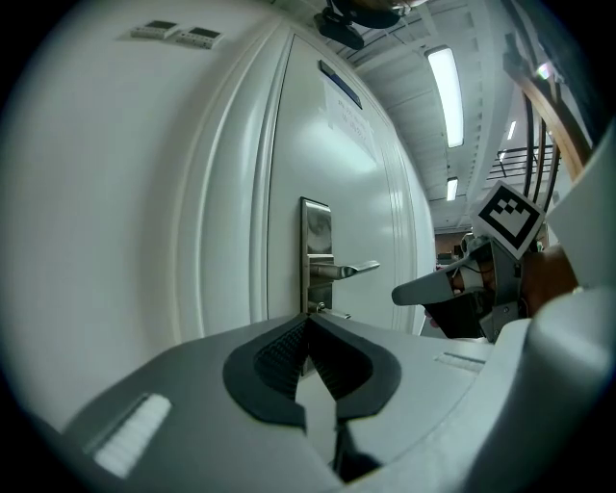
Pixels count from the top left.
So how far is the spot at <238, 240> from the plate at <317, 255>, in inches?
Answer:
Approx. 5.2 inches
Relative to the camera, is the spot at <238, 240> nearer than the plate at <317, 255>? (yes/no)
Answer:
Yes
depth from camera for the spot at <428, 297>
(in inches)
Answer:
Approx. 4.7 inches
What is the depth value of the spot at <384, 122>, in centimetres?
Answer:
Approx. 78.1 centimetres
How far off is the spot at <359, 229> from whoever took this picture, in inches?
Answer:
Approx. 14.4 inches
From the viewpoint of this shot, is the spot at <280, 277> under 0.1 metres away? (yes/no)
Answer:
No
